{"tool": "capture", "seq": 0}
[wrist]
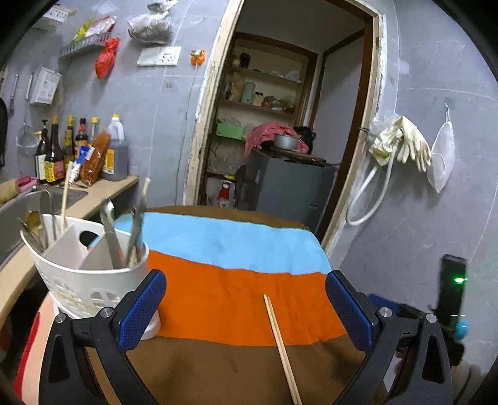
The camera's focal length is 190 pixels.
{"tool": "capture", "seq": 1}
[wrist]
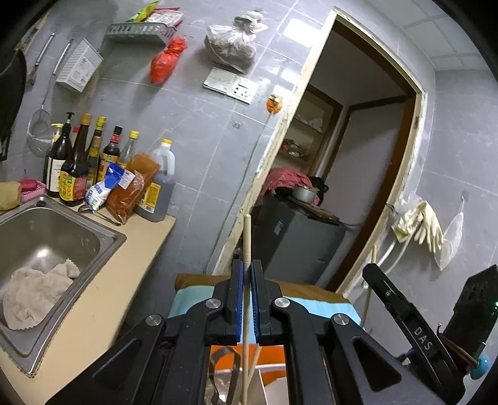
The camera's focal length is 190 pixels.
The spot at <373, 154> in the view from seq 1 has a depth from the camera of 120.0 cm.
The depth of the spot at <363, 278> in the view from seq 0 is 76.7 cm.
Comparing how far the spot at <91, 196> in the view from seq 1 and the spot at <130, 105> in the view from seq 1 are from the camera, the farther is the spot at <130, 105> in the view from seq 1.
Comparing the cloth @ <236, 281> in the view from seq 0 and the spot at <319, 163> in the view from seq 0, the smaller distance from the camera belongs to the cloth @ <236, 281> in the view from seq 0.
